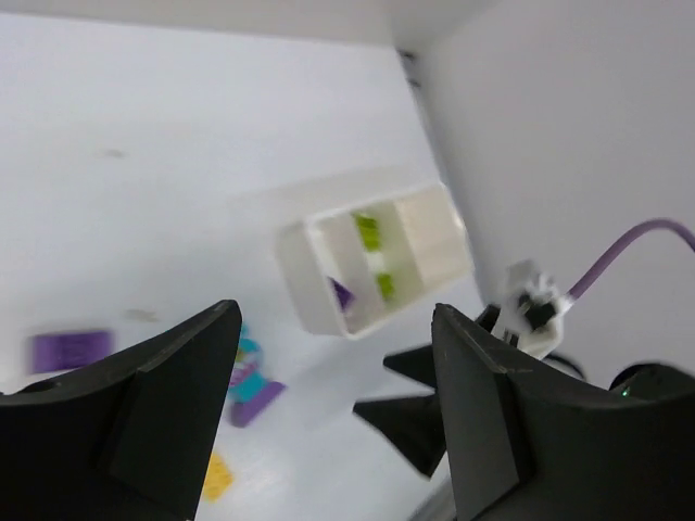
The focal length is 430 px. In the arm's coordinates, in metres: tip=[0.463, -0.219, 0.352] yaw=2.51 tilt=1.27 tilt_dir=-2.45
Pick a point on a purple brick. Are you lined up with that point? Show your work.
Purple brick: pixel (59, 352)
Where the gripper would land, going straight down: (122, 360)
Offset right in the image: about -0.054 m
Offset up in the image: about 0.003 m
Image right, in the arm's axes = (cos(yaw), sin(yaw)) = (cos(2.51), sin(2.51)) = (-0.807, 0.590)
Image up, in the arm's axes = (-sin(yaw), cos(yaw)) = (-0.590, -0.807)
Move = offset right * image right + offset up * image up = -0.054 * (-0.807, 0.590) + 0.003 * (-0.590, -0.807) = (0.042, -0.034) m
Goal = tip + move = (0.463, -0.219) + (0.042, -0.034) = (0.505, -0.253) m
Length of the move = sqrt(0.042^2 + (-0.034)^2) = 0.054 m
Lined up (within 0.02 m)? 0.054 >= 0.02, so no
